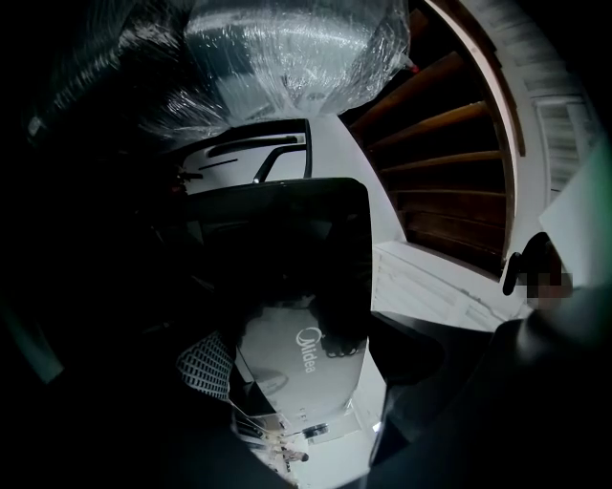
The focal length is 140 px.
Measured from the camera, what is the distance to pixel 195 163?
27.40 inches

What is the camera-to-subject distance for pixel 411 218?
152.9 cm

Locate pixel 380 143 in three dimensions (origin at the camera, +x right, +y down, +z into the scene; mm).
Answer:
(719, -943, 1107)

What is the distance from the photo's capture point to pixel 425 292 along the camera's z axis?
1576 millimetres

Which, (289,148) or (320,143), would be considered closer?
(289,148)

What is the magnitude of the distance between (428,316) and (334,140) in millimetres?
2492

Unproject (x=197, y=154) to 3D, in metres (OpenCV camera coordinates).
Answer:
(-0.643, -0.542, 0.673)

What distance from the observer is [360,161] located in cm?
137.4

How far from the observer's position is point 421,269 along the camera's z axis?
142.3 centimetres

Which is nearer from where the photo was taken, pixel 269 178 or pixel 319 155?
pixel 269 178

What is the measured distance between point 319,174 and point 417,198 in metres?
1.066

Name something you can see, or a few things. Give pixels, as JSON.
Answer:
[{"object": "Midea logo", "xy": [307, 349]}]

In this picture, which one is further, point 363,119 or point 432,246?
point 432,246

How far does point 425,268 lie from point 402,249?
0.413 meters

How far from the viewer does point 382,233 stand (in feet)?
5.645

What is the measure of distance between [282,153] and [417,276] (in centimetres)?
222.0

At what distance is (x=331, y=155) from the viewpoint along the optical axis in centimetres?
132.3

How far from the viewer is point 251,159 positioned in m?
0.750
